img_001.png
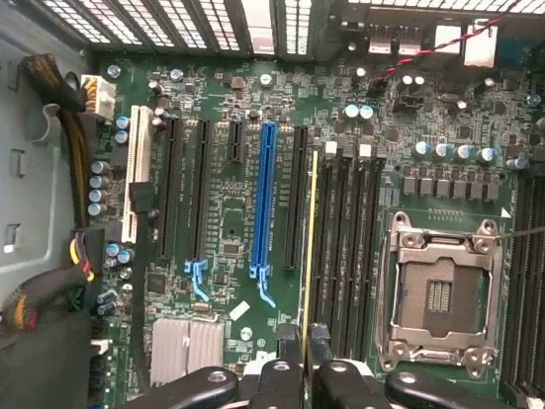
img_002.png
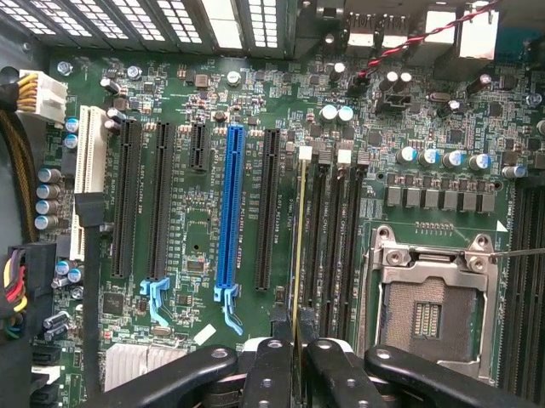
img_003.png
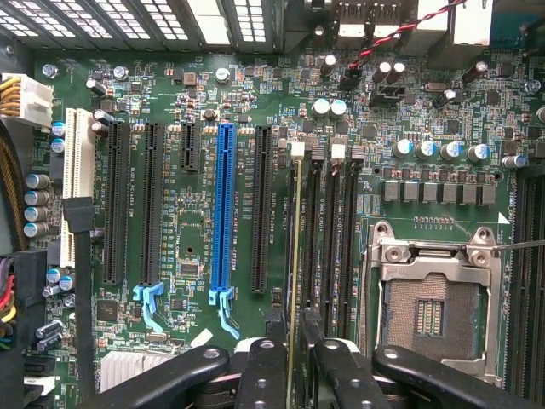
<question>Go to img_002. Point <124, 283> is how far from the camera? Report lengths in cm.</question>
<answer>19.8 centimetres</answer>
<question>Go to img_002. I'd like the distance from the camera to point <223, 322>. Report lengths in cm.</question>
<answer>19.6 centimetres</answer>
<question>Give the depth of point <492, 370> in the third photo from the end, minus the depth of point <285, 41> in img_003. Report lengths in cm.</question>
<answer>6.1 centimetres</answer>
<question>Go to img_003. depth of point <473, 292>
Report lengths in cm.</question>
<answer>18.2 centimetres</answer>
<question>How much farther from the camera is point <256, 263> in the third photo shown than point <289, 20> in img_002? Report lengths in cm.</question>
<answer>2.8 centimetres</answer>
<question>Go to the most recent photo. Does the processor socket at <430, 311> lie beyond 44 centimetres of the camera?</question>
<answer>Nope</answer>
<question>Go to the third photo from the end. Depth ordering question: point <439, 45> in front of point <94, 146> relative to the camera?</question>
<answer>Yep</answer>
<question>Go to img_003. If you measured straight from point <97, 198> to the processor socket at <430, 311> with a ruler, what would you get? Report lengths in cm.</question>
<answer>19.9 centimetres</answer>
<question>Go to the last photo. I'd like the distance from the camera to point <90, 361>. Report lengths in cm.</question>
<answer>19.1 centimetres</answer>
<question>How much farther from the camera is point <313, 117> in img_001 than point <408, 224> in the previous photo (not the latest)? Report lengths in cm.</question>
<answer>6.0 centimetres</answer>
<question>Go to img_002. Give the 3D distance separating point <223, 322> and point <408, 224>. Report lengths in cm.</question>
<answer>12.1 centimetres</answer>
